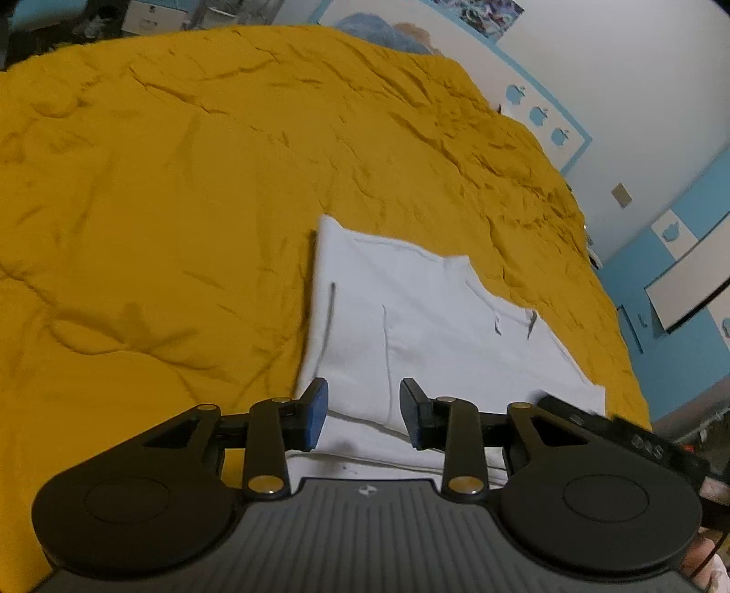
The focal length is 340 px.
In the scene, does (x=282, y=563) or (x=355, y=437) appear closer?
(x=282, y=563)

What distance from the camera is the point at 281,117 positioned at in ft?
1.443

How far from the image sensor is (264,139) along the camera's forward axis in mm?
375

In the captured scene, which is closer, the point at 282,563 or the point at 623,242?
the point at 282,563

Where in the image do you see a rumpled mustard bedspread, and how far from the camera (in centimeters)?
(192, 192), 26.1 centimeters

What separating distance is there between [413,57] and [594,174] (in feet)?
4.271

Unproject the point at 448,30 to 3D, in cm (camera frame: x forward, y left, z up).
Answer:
(122.9, -40.3, 134.4)

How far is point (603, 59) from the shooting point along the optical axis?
1.114 m

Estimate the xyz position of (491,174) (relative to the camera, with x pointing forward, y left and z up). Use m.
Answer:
(0.929, -0.378, 0.394)

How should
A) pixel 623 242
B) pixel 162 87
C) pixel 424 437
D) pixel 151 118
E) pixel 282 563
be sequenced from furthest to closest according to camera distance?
pixel 623 242 → pixel 162 87 → pixel 151 118 → pixel 424 437 → pixel 282 563

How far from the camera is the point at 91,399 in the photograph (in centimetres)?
13.3

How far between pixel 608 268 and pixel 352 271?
229.8 centimetres

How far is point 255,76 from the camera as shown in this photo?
494 millimetres

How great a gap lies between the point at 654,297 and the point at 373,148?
1903 millimetres

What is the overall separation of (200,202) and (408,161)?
0.461 m

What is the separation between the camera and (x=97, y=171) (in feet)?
0.679

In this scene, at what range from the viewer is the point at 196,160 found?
0.285m

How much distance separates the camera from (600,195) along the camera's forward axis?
163.4 cm
